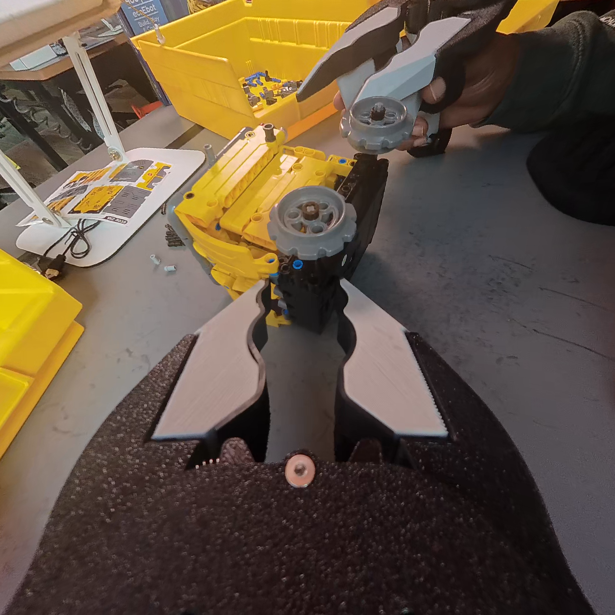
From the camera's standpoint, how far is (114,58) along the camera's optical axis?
167.5 cm

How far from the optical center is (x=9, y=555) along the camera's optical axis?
148mm

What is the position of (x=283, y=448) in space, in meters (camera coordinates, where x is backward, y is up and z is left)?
(-0.157, -0.086, 0.015)

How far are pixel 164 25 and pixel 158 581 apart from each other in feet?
2.08

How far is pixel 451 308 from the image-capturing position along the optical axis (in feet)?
0.62

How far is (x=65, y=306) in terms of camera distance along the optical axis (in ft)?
0.65

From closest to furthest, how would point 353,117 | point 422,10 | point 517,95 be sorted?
point 353,117
point 422,10
point 517,95

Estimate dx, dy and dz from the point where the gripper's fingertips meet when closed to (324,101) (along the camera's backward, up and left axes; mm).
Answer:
(-183, 253, -23)

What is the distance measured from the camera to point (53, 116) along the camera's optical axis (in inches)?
54.46

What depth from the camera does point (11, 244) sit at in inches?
12.85

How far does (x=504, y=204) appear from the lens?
0.23 m

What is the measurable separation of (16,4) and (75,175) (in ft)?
0.85

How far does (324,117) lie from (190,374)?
1.373 ft

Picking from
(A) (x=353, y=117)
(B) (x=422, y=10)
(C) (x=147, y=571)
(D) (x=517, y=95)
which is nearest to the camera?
(C) (x=147, y=571)

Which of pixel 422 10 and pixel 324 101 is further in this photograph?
pixel 324 101

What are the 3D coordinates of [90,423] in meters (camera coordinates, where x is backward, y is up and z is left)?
(-0.184, -0.082, 0.154)

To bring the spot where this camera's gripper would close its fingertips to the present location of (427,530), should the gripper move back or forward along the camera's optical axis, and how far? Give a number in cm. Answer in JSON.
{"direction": "back", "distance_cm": 10.8}

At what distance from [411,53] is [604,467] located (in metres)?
0.26

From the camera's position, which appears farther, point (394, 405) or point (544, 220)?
point (544, 220)

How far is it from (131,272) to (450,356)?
0.976 feet

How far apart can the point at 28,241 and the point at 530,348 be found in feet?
1.71

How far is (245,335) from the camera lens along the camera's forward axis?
0.09 metres

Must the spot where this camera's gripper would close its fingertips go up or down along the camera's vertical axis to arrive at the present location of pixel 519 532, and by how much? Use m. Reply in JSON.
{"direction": "down", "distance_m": 0.056}

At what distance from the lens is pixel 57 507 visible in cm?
14.2

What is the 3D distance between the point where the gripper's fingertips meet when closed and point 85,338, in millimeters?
212

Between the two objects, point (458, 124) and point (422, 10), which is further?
point (458, 124)

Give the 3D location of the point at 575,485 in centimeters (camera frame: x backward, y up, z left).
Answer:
(-12.8, -8.8, -13.2)
